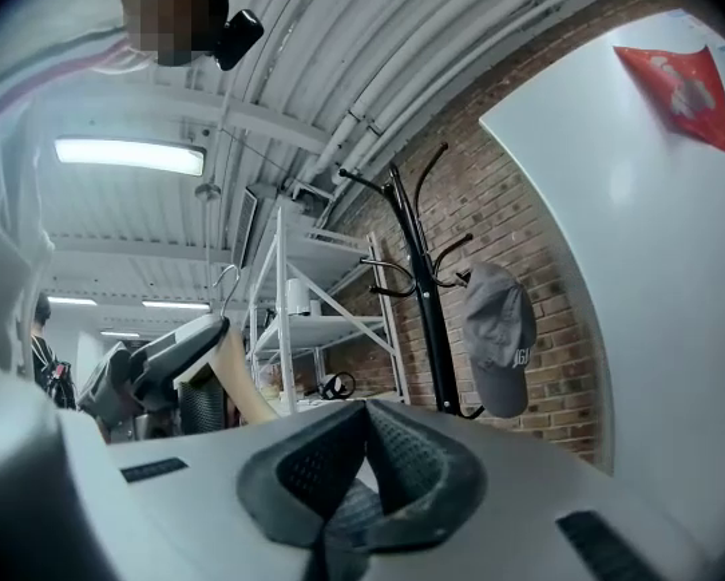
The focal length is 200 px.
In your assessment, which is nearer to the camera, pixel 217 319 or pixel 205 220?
pixel 217 319

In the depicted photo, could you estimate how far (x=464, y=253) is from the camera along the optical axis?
2.853 feet

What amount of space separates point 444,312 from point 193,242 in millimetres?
2890

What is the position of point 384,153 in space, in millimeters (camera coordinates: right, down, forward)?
(158, -1006, 1331)

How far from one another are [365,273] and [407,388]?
32.51 inches

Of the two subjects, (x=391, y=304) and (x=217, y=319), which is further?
(x=391, y=304)

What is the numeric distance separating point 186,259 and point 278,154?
179.0 centimetres

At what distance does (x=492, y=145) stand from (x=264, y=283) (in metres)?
1.554

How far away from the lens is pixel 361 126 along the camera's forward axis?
112.4 centimetres

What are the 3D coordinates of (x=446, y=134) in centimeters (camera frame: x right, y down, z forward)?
(47.1, -89.8, 95.7)

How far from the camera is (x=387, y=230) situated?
1310mm

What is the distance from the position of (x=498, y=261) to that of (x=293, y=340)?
1270 millimetres

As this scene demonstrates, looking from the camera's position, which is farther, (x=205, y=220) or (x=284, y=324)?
(x=205, y=220)

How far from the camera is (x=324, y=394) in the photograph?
0.993 m

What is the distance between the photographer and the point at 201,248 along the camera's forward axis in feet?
7.275

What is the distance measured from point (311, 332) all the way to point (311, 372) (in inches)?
38.93

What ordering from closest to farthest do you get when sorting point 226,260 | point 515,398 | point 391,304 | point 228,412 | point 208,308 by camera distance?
point 228,412 < point 515,398 < point 391,304 < point 226,260 < point 208,308

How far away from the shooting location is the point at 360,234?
154.7 centimetres

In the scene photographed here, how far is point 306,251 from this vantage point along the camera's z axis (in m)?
1.123

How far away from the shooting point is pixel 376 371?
1.267 meters

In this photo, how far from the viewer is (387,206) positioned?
132.4cm

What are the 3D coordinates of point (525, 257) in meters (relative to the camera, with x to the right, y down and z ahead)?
(0.629, -0.135, 0.657)

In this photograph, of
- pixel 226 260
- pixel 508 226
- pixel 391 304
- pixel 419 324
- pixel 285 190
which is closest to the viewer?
pixel 508 226
